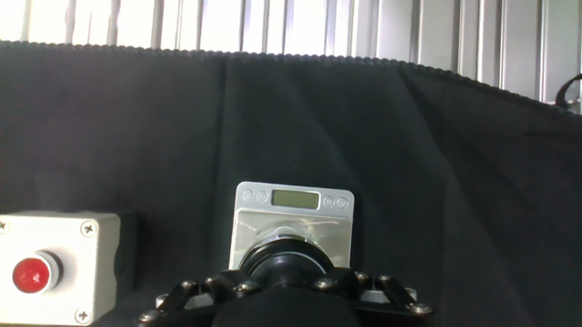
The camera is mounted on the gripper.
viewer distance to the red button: 273 millimetres
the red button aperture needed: 24 millimetres
